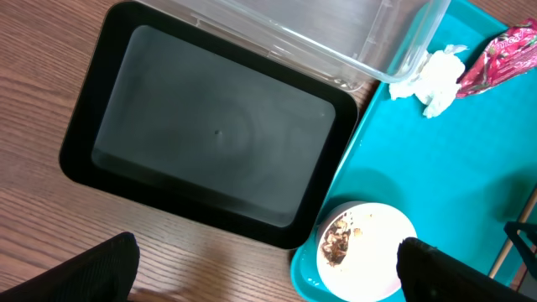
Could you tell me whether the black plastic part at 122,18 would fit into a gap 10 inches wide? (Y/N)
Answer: Y
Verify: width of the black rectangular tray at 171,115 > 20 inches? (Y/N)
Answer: N
